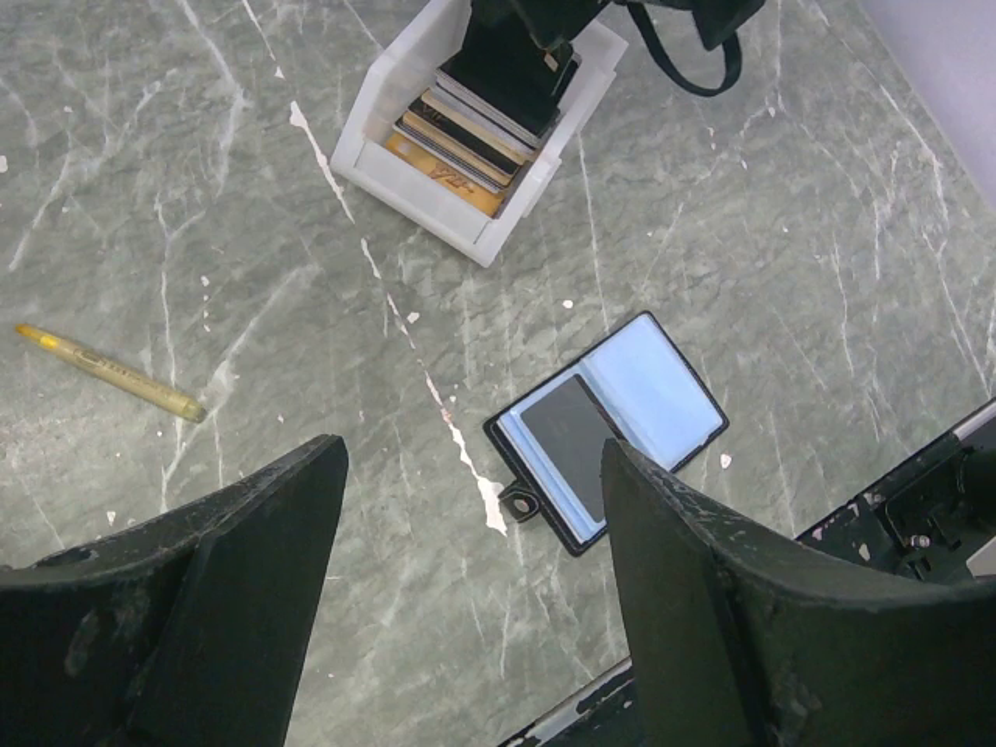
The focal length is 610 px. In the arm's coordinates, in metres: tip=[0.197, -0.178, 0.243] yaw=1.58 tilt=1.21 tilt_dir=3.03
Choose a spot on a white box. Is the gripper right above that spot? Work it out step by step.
White box: at (402, 70)
Going straight down, the gripper lands at: (387, 526)
Offset right in the image ≈ -0.016 m (measured parallel to the ground, though from here the point appears right of the landing spot)
Offset up in the image ≈ 0.269 m
Image right, in the arm's axes = (cos(yaw), sin(yaw)) = (cos(1.58), sin(1.58)) = (-0.009, 1.000)
Image up, in the arm's axes = (-sin(yaw), cos(yaw)) = (-1.000, -0.009)
Move = offset right × image right + offset up × image up = -0.016 × (-0.009, 1.000) + 0.269 × (-1.000, -0.009) = (-0.269, -0.018) m
Goal = tip + move = (0.197, -0.178) + (-0.269, -0.018) = (-0.072, -0.196) m
Length of the move = √((-0.269)² + (-0.018)²) = 0.270 m
Lined up (within 0.02 m)? 0.270 ≥ 0.02, so no
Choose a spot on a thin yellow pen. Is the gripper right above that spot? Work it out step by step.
Thin yellow pen: at (70, 350)
Going straight down, the gripper lands at: (387, 526)
Offset right in the image ≈ -0.181 m
Offset up in the image ≈ 0.089 m
Image right, in the arm's axes = (cos(yaw), sin(yaw)) = (cos(1.58), sin(1.58)) = (-0.009, 1.000)
Image up, in the arm's axes = (-sin(yaw), cos(yaw)) = (-1.000, -0.009)
Move = offset right × image right + offset up × image up = -0.181 × (-0.009, 1.000) + 0.089 × (-1.000, -0.009) = (-0.087, -0.182) m
Goal = tip + move = (0.197, -0.178) + (-0.087, -0.182) = (0.110, -0.360) m
Length of the move = √((-0.087)² + (-0.182)²) = 0.202 m
Lined up (within 0.02 m)? 0.202 ≥ 0.02, so no
